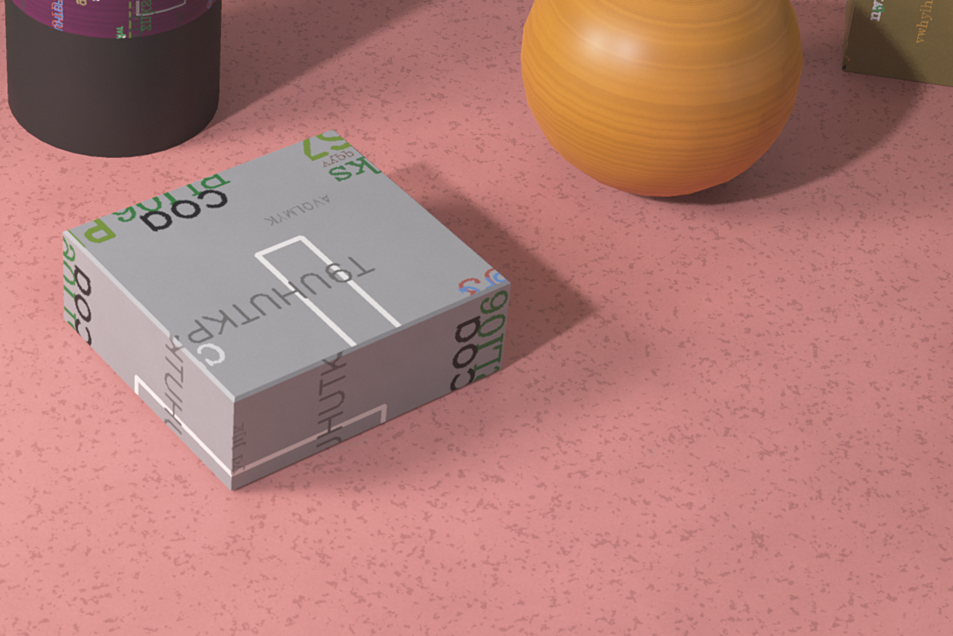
Camera distance of the box at x=283, y=305? A rough figure will do. Answer: The box at x=283, y=305 sits about 68 centimetres away.
Camera distance of the surface at x=838, y=612? A rough figure will do. Answer: The surface at x=838, y=612 sits about 66 centimetres away.
Camera distance of the surface at x=145, y=226? A rough figure will do. Answer: The surface at x=145, y=226 sits about 70 centimetres away.
Camera distance of the surface at x=619, y=70? A rough figure will do. Answer: The surface at x=619, y=70 sits about 73 centimetres away.
Camera distance of the surface at x=510, y=544? A rough figure will do. Answer: The surface at x=510, y=544 sits about 67 centimetres away.
Camera distance of the surface at x=330, y=124? A rough figure will do. Answer: The surface at x=330, y=124 sits about 79 centimetres away.
